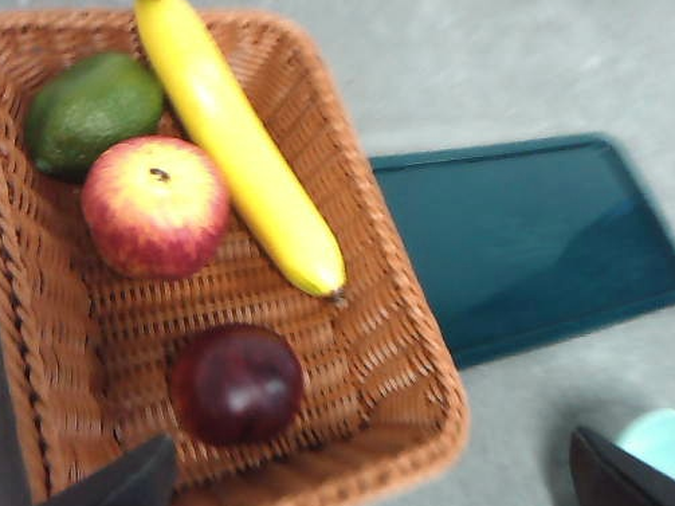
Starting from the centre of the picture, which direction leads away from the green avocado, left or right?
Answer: right
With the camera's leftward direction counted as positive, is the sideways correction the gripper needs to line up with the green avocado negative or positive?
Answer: positive
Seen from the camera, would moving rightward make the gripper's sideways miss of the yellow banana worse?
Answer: yes
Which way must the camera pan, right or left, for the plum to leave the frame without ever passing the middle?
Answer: right
